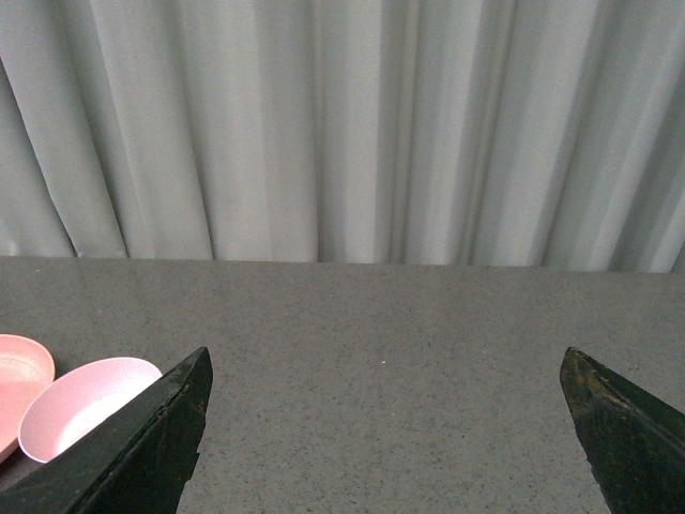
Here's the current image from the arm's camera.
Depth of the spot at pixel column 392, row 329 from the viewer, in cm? I'd say 55.6 cm.
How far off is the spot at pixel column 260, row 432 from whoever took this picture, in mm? The camera is 420 mm from the spot at pixel column 260, row 432.
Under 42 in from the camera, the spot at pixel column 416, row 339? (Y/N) Y
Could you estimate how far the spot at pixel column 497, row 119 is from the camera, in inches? 25.1 in, roughly.
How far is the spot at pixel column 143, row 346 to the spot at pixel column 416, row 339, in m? ~0.342 m
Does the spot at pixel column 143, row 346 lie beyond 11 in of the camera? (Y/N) Y
